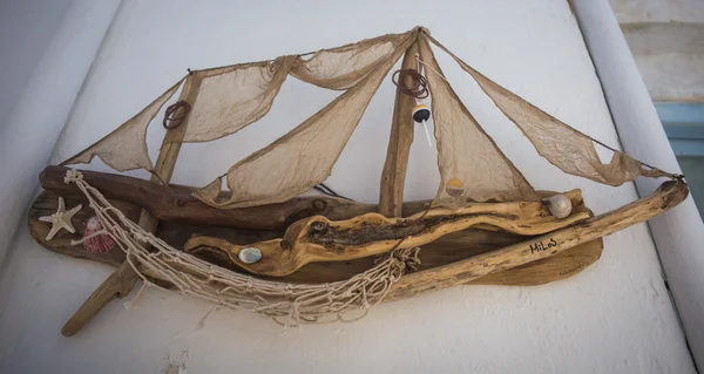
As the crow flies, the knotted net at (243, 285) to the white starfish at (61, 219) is 302 mm.
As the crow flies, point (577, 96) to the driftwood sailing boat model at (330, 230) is 539 mm.
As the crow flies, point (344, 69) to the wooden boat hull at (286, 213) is 220 mm.
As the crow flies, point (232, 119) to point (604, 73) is 650 mm.
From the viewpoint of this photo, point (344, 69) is 923 mm away.
